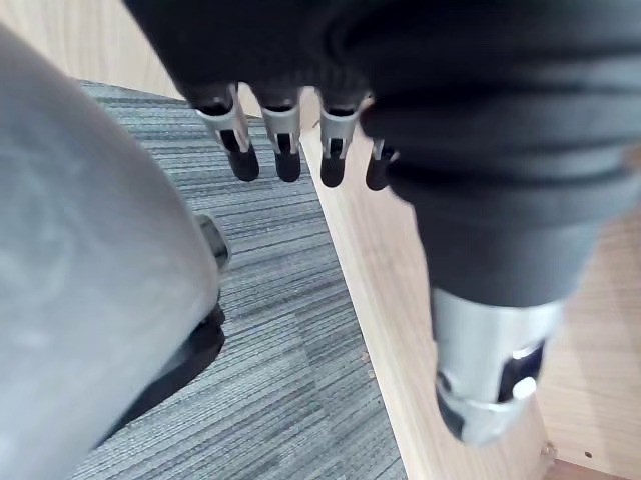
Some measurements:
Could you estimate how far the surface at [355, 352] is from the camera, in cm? 53.1 centimeters.
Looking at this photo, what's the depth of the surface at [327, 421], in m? 0.478 meters.
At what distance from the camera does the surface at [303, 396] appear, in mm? 467 millimeters.
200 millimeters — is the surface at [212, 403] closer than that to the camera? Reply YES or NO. NO.
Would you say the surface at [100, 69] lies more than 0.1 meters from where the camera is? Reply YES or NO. YES.
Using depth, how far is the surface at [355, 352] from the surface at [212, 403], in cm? 23.9 centimeters.
